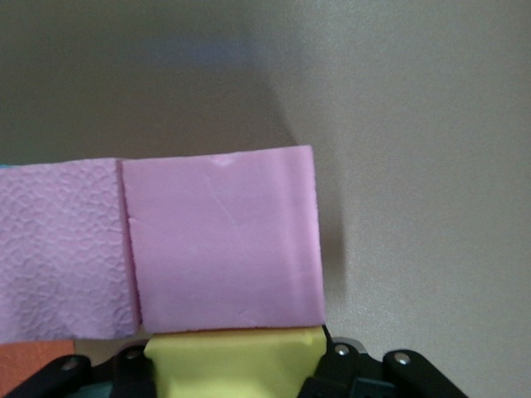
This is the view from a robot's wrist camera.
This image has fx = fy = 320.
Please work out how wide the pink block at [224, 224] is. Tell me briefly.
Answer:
Looks like 6.1 cm.
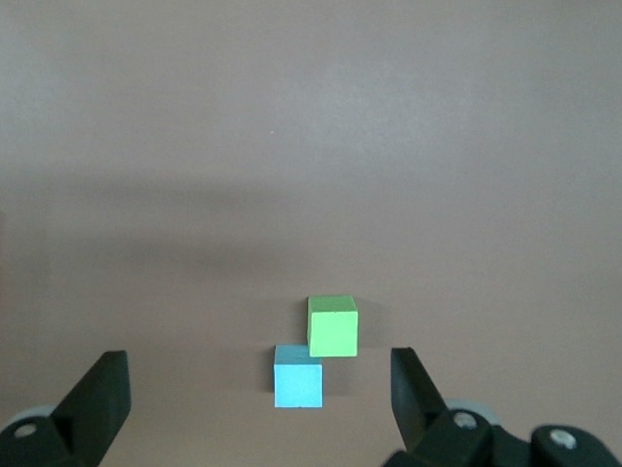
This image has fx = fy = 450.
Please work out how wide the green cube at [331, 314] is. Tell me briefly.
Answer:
Looks like 6.2 cm.
